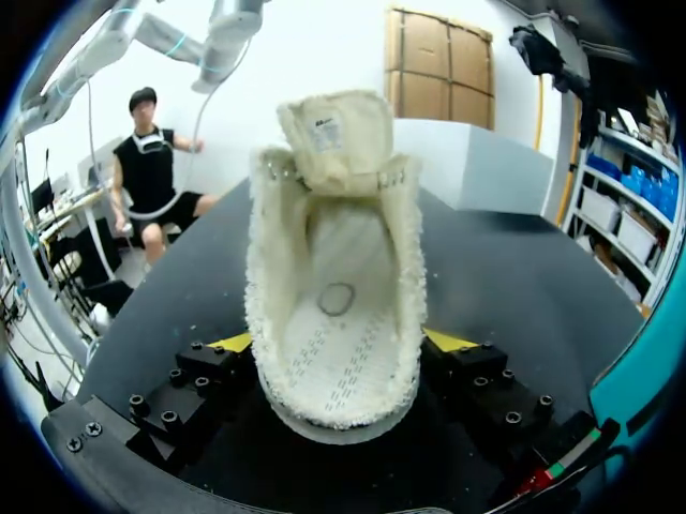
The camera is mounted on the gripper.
Prompt: When you look at this photo, can you tell me which of the two, pixel column 237, row 94 or pixel column 197, row 356, is positioned farther away from the camera that took it?
Response: pixel column 237, row 94

Prompt: Estimate the camera's range to pixel column 318, row 61.
Response: 1048 millimetres

Prompt: In this picture, how far from the camera is pixel column 240, row 248?
Response: 215 millimetres

Prompt: What's the camera depth reading for pixel column 224, row 290?
Response: 161 millimetres

Prompt: Where along the depth axis is pixel column 423, row 104, counting from the camera?
Response: 1143 millimetres

Prompt: what is distance of pixel column 488, row 145 to the camera
Response: 278 millimetres

Prompt: distance pixel column 224, row 290 and pixel column 318, row 61
Response: 1531 millimetres

